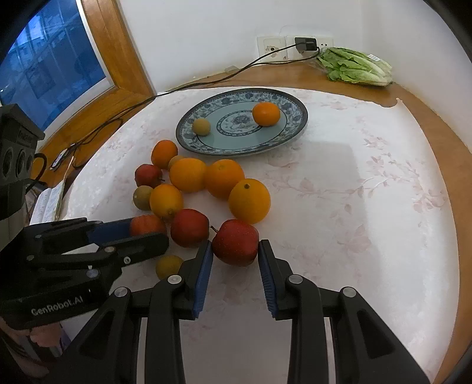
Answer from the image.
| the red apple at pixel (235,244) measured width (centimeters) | 2.9 |
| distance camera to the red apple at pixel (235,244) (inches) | 4.2 |
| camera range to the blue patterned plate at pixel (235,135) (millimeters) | 215 |
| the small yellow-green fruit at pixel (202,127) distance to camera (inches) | 8.5 |
